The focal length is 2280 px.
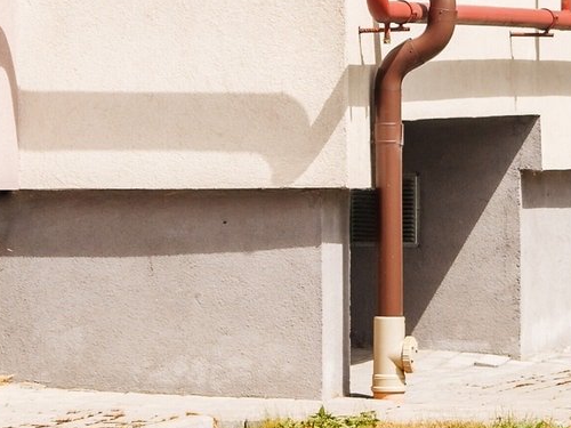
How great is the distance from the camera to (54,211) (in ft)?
40.6

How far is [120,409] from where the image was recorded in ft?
38.1

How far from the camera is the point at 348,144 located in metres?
11.9

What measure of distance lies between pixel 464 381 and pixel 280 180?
1.85 metres

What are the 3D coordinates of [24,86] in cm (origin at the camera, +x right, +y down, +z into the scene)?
(-140, -69, 1223)

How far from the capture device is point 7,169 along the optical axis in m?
12.2

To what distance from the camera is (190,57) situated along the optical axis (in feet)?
39.6

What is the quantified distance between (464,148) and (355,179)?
89.6 inches

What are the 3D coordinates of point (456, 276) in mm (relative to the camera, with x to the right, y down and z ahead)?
(1057, 389, 14182)

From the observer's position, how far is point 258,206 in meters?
12.1

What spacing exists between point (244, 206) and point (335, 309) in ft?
2.39

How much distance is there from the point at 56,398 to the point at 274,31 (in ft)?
7.40

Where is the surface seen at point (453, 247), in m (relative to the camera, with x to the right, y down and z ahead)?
(1.05, 0.21, 14.21)

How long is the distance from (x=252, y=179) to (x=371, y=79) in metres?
0.87

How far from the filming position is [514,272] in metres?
14.0

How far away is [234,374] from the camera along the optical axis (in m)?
12.1

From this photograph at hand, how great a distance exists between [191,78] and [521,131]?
279 cm

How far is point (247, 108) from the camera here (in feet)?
39.4
